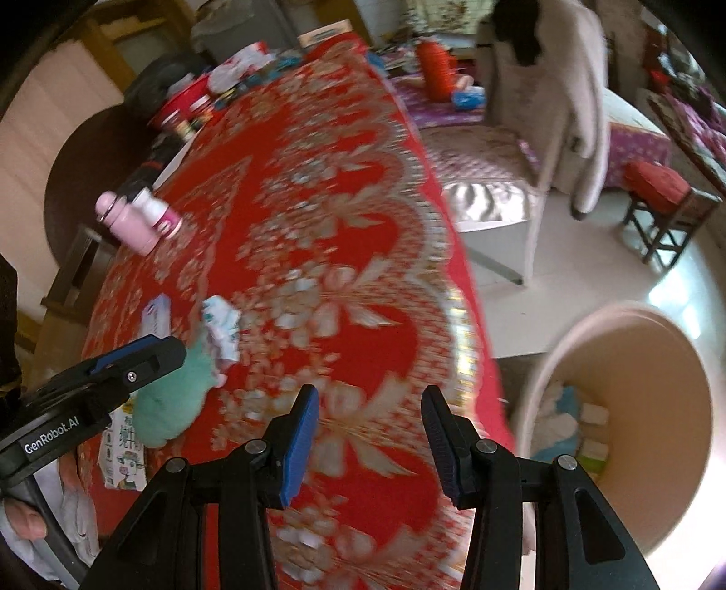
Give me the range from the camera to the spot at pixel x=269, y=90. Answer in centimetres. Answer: Roughly 52.8cm.
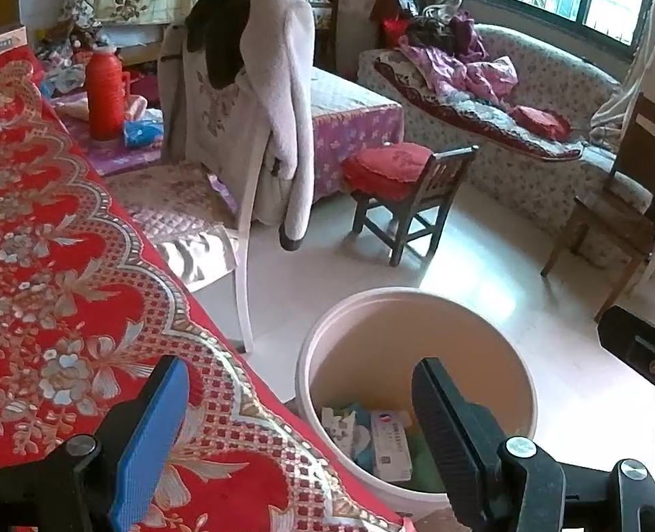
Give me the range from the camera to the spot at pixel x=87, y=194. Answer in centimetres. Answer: Roughly 47.8cm.
